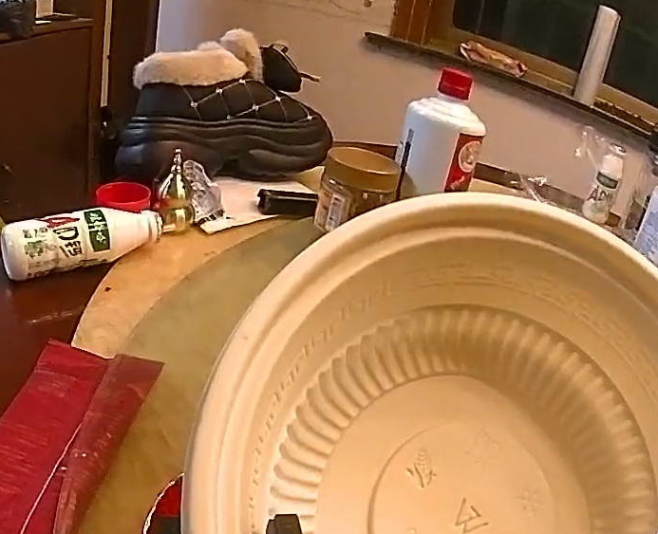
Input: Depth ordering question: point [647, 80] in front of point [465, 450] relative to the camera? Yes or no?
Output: no
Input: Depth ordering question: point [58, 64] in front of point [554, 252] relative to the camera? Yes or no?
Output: no
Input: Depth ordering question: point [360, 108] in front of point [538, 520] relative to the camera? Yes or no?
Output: no
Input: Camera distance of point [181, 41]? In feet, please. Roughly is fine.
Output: 6 ft
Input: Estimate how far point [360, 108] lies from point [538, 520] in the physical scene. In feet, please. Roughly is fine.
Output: 6 ft
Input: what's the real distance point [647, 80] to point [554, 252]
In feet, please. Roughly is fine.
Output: 6 ft
